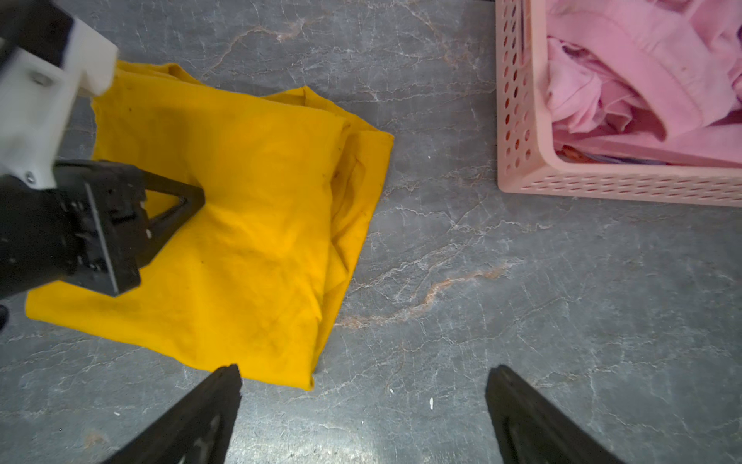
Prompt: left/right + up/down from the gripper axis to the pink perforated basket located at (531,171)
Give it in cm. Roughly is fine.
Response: right by 12, then up by 4

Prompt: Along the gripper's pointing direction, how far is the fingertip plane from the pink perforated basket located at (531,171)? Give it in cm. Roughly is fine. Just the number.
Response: 13

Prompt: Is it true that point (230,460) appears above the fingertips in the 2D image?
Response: no

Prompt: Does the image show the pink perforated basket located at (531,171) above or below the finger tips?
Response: above

